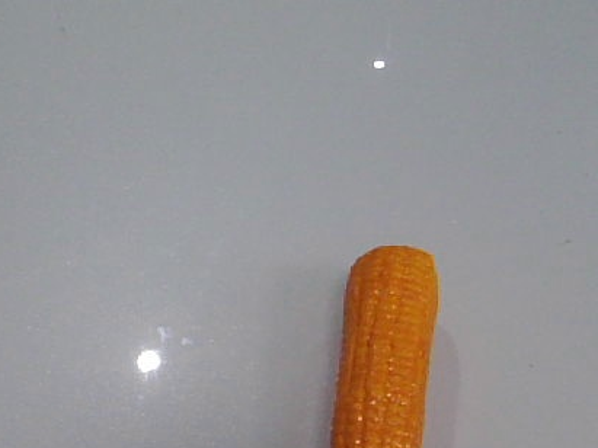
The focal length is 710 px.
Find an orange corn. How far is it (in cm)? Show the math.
Location: (392, 296)
Edges: (338, 381), (426, 390)
Size in the image = √((426 - 338)² + (390 - 381)²) = 88 px
Actual size ≈ 3.8 cm
Distance from the camera = focal length × actual size / size in the image = 710 × 3.8 / 88 = 30.7 cm
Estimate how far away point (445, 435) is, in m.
0.335
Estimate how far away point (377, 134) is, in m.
0.445
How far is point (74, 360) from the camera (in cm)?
36.9
